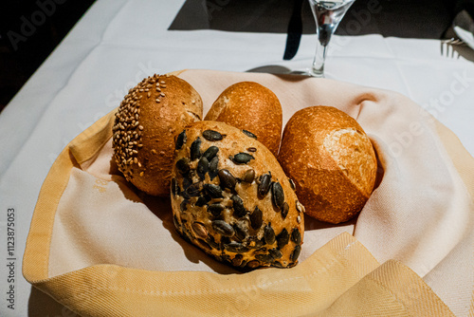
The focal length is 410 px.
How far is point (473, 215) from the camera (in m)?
0.272
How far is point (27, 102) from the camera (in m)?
0.399
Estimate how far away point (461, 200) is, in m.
0.276
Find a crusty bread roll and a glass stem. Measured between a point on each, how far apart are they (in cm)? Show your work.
Crusty bread roll: at (234, 198), depth ≈ 23.9 cm
Glass stem: at (319, 60), depth ≈ 40.5 cm
Offset across the image ≈ 14.6 cm
Depth offset = 40.5 − 23.9 = 16.6 cm
Straight-line distance = √(offset across the image² + depth offset²) = √(14.6² + 16.6²) = 22.1 cm
